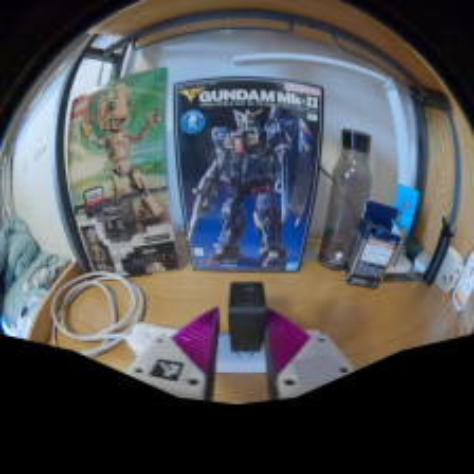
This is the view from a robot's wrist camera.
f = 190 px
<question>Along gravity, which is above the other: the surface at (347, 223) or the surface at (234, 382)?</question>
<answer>surface at (347, 223)</answer>
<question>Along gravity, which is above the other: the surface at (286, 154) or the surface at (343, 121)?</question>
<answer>surface at (343, 121)</answer>
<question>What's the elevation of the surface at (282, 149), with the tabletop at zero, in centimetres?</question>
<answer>20.6</answer>
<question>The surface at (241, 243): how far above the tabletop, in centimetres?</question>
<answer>6.3</answer>
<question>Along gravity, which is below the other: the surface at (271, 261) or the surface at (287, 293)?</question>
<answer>surface at (287, 293)</answer>
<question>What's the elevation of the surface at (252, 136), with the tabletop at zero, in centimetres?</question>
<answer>22.1</answer>
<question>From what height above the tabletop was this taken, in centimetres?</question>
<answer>21.3</answer>
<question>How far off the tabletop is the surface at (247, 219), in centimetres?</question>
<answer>10.5</answer>
